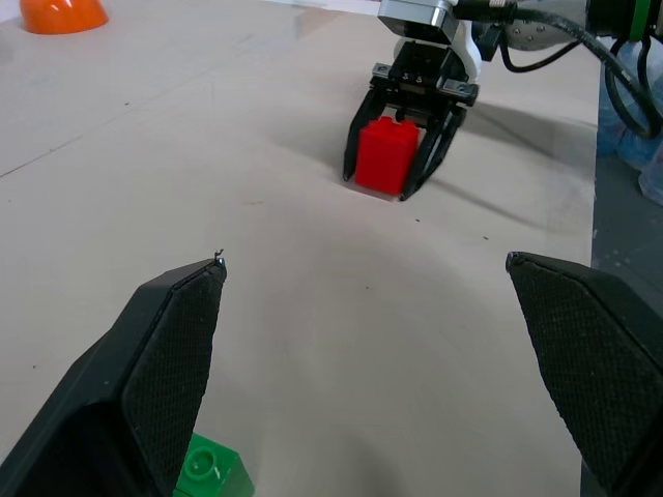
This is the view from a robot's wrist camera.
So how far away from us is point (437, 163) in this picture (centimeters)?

29.4 cm or so.

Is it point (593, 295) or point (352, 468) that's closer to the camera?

Should be point (593, 295).

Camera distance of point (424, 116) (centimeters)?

Roughly 30.2 cm.

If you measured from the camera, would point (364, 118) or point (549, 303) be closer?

It's point (549, 303).

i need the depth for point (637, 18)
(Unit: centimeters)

26.7 cm or so.

